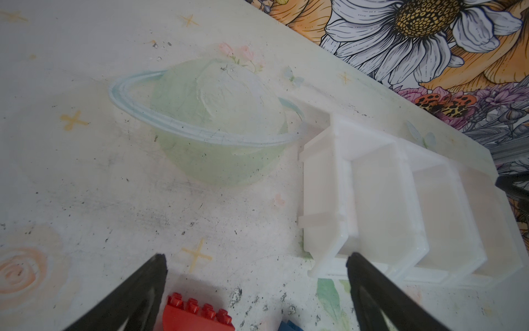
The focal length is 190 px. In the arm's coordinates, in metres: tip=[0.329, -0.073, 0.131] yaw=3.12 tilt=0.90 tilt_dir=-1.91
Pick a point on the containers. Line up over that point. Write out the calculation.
Containers: at (323, 200)
Spot straight below the gripper: (218, 250)
Offset right in the picture ≈ 0.109 m
Offset up in the picture ≈ 0.049 m
Picture right, in the arm's axes = (cos(yaw), sin(yaw)) = (cos(3.12), sin(3.12)) = (-1.000, 0.022)
Picture up, in the arm's axes = (-sin(yaw), cos(yaw)) = (-0.022, -1.000)
Move = offset right · picture right + offset up · picture up = 0.109 · (-1.000, 0.022) + 0.049 · (-0.022, -1.000) = (-0.110, -0.047) m
Target = tip + move = (0.329, -0.073) + (-0.110, -0.047) = (0.219, -0.120) m
Distance to move = √((-0.110)² + (-0.047)²) = 0.120 m
Lined up to begin with (within 0.02 m)? 0.120 ≥ 0.02, so no
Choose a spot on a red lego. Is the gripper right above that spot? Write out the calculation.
Red lego: at (197, 315)
Spot straight below the gripper: (218, 250)
Offset right in the picture ≈ -0.018 m
Offset up in the picture ≈ -0.045 m
Picture right, in the arm's axes = (cos(yaw), sin(yaw)) = (cos(3.12), sin(3.12)) = (-1.000, 0.022)
Picture up, in the arm's axes = (-sin(yaw), cos(yaw)) = (-0.022, -1.000)
Move = offset right · picture right + offset up · picture up = -0.018 · (-1.000, 0.022) + (-0.045) · (-0.022, -1.000) = (0.019, 0.045) m
Target = tip + move = (0.329, -0.073) + (0.019, 0.045) = (0.348, -0.028) m
Distance to move = √(0.019² + 0.045²) = 0.049 m
Lined up (within 0.02 m)? 0.049 ≥ 0.02, so no
